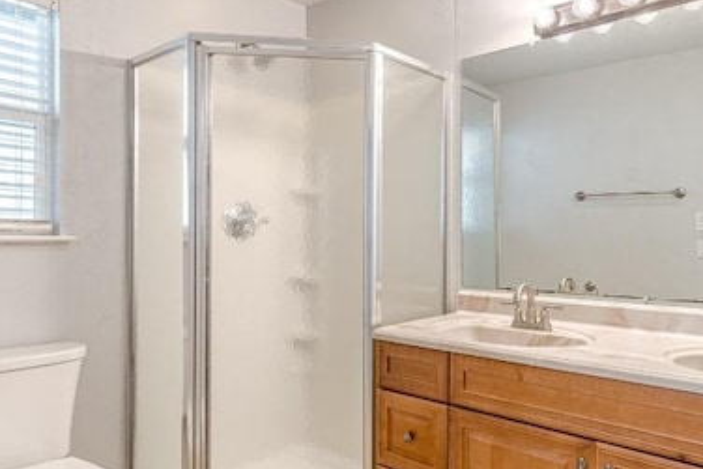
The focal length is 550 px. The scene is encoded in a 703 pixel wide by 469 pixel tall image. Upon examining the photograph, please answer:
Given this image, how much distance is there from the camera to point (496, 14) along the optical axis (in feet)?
7.22

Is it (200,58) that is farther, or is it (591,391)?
(200,58)

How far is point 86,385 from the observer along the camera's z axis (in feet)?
7.11

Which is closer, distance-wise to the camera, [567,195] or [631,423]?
[631,423]

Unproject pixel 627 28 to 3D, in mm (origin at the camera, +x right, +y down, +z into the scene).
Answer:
(977, -724, 1859)

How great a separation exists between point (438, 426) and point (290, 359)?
648 millimetres

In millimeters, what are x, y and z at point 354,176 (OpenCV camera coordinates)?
(20, -215, 2065)

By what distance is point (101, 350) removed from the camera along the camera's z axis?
2.20 metres

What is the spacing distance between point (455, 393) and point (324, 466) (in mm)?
681

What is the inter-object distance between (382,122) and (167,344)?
1.15 m

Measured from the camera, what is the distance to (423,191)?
88.0 inches

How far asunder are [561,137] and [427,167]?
1.79 feet

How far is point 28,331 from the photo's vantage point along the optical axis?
201cm

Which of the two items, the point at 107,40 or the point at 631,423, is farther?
the point at 107,40

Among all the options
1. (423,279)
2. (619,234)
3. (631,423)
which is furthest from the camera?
(423,279)

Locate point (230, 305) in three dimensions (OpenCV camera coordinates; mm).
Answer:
(-427, 260, 2042)

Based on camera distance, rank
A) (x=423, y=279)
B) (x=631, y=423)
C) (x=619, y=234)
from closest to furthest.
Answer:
(x=631, y=423), (x=619, y=234), (x=423, y=279)

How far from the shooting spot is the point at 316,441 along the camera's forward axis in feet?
6.75

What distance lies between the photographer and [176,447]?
2026 mm

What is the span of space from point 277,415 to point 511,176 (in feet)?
4.25

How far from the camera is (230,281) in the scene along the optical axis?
2.05m

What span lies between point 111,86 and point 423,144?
1.24 metres

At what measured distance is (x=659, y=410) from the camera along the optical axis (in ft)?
3.99
